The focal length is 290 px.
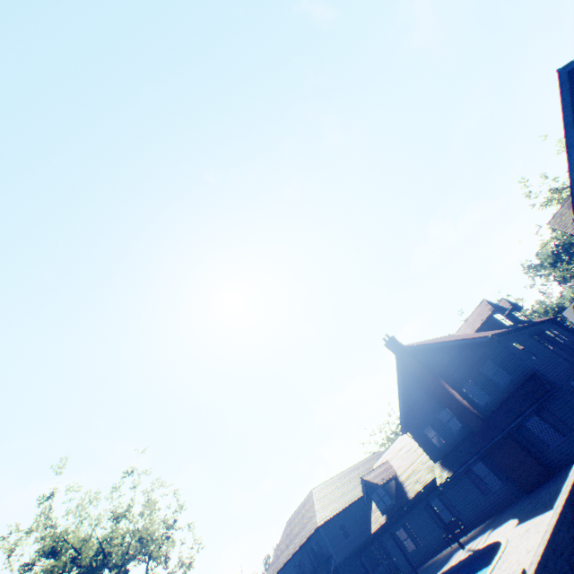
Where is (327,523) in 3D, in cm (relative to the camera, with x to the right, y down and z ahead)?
(459, 2656, 3225)

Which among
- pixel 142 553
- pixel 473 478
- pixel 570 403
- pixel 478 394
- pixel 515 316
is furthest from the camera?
pixel 142 553

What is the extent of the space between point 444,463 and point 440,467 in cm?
48

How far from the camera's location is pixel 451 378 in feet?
68.6

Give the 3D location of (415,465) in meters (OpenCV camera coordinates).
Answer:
(11.00, 15.22, 24.53)

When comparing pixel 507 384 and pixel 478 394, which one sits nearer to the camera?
pixel 507 384

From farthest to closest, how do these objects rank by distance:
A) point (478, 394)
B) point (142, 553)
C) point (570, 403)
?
point (142, 553), point (478, 394), point (570, 403)

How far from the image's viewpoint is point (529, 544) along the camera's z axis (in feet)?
35.9

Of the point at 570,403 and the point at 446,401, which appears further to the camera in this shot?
the point at 446,401

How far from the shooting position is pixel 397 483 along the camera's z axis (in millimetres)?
25750

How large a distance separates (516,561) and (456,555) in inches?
373

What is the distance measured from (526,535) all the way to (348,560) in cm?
2602

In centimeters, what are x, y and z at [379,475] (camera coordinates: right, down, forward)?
(859, 1747, 2656)

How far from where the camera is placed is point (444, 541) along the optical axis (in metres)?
21.3

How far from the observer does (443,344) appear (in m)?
21.0

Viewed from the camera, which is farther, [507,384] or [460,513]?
[460,513]

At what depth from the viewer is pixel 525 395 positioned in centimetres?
1703

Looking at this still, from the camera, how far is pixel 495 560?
11930 mm

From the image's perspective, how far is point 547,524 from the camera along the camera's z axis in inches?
327

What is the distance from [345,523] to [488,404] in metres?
24.6

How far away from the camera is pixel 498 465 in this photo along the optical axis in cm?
1816

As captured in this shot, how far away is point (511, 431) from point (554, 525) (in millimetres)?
12066

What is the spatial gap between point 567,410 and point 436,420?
784 cm
